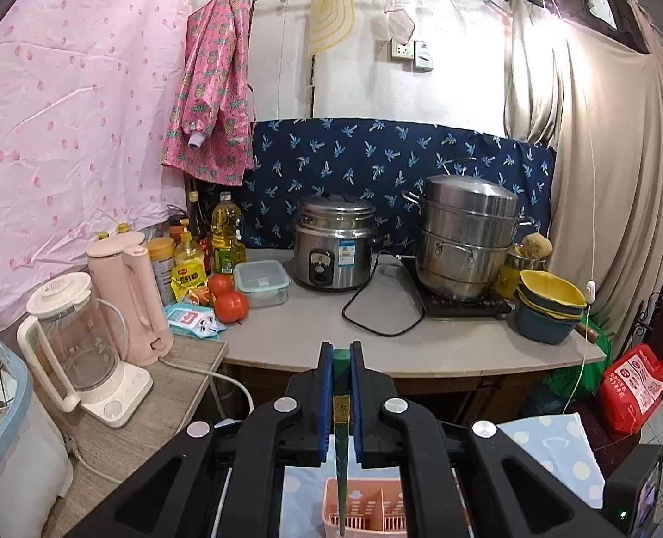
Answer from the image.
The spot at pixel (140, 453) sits 290 millimeters from the camera.
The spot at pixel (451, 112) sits 946 millimeters from the camera.
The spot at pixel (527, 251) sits 791 millimeters from the camera.
